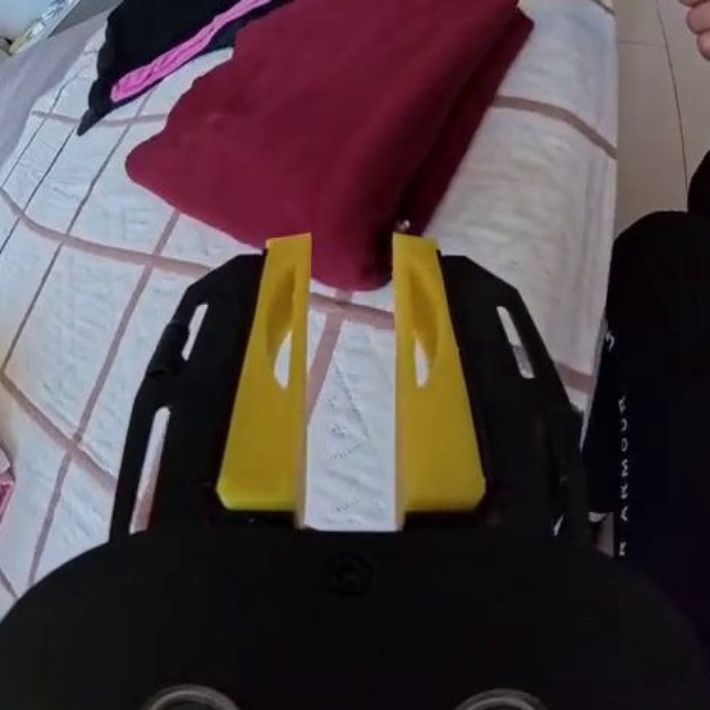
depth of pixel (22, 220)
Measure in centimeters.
51.8 cm.

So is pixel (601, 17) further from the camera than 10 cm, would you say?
Yes.

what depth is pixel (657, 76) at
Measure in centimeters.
77.9 cm.

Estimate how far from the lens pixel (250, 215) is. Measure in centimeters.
29.2 cm.

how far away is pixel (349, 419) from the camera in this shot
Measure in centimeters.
26.4 cm.

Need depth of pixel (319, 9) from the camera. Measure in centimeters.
32.9 cm.

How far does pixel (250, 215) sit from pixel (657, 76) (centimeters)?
115.4 cm.

